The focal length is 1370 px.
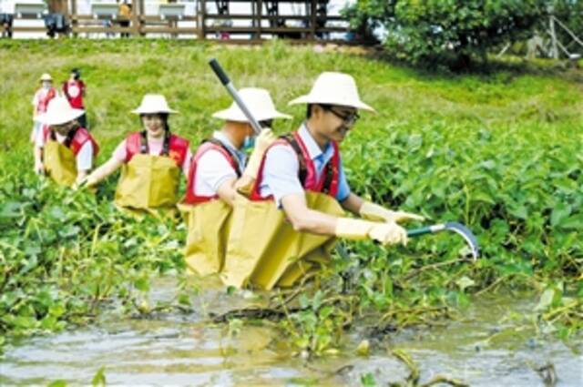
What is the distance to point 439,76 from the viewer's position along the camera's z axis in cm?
3128

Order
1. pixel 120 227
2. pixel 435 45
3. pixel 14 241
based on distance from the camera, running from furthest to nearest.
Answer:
pixel 435 45, pixel 120 227, pixel 14 241

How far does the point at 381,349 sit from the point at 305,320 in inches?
15.6

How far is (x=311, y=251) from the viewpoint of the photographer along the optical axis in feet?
24.0

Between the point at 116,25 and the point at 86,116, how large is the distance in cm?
1506

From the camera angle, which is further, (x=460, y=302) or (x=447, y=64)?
(x=447, y=64)

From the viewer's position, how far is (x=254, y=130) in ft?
28.0

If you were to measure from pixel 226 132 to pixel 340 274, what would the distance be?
2.12 metres

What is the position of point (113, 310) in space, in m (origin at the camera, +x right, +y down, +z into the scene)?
(-0.97, 0.64, 7.46)

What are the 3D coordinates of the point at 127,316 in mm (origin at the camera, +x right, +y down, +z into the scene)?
(-881, 659, 7320)

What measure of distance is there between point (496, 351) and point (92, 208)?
4.64 metres

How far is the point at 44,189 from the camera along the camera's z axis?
34.6 ft

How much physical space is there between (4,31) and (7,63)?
4956 millimetres

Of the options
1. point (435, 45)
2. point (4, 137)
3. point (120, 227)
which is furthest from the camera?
point (435, 45)

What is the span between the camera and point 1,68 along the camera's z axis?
2944cm

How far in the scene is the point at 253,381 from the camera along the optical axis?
5.81 m

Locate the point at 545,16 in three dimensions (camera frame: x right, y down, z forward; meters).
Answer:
(5.85, -4.07, 31.47)

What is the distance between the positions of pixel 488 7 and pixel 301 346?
79.9 ft

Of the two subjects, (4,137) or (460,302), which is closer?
(460,302)

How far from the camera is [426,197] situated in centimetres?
895

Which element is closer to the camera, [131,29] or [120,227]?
[120,227]

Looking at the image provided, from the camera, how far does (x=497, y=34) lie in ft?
103

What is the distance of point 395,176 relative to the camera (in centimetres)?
1002
